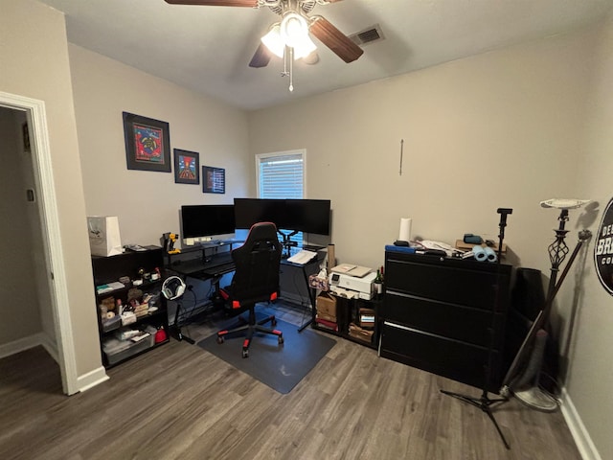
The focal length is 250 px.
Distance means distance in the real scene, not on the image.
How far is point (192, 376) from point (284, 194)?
92.0 inches

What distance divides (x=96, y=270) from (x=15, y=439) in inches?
45.6

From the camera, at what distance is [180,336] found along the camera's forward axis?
2578mm

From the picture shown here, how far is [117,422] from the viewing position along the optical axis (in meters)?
1.66

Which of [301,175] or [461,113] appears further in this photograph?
[301,175]

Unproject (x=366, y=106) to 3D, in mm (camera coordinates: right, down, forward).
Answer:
(652, -1341, 2721)

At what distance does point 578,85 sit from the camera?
1852 millimetres

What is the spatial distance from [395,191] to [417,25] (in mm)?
1377

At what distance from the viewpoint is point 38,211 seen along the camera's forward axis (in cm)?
181

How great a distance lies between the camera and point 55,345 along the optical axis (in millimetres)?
2338

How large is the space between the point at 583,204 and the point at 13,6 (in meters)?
3.77

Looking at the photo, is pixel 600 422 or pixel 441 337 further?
pixel 441 337

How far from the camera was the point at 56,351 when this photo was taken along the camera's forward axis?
2314mm

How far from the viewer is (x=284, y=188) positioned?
3500 millimetres

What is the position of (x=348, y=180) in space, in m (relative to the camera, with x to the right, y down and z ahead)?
(0.49, -0.58, 2.94)

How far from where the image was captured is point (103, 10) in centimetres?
164

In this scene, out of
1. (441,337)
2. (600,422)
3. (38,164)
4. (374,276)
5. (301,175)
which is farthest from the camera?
(301,175)

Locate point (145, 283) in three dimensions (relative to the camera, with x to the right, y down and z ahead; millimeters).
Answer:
(-1525, 502, 2359)

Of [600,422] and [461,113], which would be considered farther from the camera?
[461,113]

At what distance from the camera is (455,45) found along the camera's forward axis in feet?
6.59

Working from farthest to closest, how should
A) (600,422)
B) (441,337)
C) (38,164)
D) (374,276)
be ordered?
(374,276), (441,337), (38,164), (600,422)

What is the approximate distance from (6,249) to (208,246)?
67.8 inches

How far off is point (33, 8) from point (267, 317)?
3128 mm
